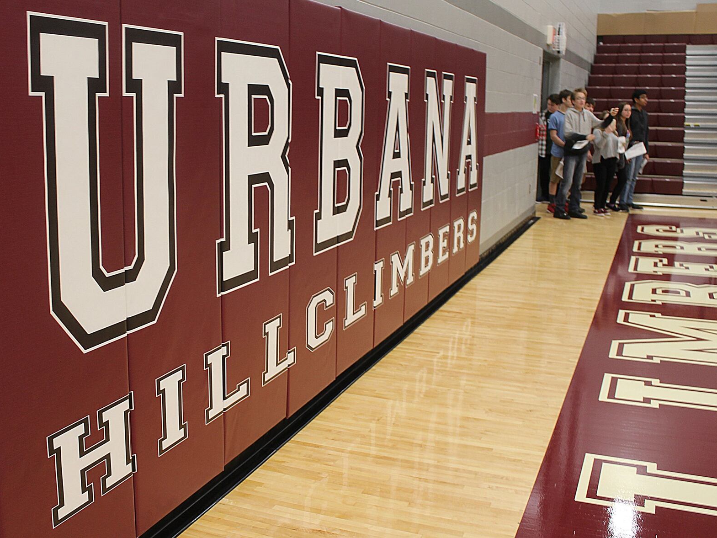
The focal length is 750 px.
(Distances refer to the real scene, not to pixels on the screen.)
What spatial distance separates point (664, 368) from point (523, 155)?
4539 millimetres

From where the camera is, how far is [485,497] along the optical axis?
2.56 m

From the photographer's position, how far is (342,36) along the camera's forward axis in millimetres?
3228

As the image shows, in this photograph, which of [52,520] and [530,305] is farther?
[530,305]

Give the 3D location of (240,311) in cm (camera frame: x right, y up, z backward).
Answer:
(-40, -14, -256)

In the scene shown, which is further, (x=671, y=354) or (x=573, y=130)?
(x=573, y=130)

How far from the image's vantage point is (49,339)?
1.77 m

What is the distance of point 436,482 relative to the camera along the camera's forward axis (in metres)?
2.66

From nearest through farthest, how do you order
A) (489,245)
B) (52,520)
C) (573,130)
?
1. (52,520)
2. (489,245)
3. (573,130)

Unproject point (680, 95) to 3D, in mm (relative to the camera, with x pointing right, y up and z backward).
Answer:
(5502, 2958, -12895)

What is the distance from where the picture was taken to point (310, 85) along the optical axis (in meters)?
2.97

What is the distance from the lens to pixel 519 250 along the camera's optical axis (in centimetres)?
713

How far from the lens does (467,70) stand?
208 inches

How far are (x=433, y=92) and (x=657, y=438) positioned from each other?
2.45 m

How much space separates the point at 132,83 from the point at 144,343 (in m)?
0.70

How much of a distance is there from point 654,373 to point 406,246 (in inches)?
58.0

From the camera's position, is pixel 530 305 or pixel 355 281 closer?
pixel 355 281

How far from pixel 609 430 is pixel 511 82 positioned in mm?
4713

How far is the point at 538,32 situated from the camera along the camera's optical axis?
842 centimetres

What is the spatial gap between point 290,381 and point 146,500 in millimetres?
915

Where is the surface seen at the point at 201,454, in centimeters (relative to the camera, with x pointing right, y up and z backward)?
(-50, -59, -242)

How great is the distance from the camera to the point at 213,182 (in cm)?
238

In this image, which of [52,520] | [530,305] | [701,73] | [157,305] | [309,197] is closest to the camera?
[52,520]
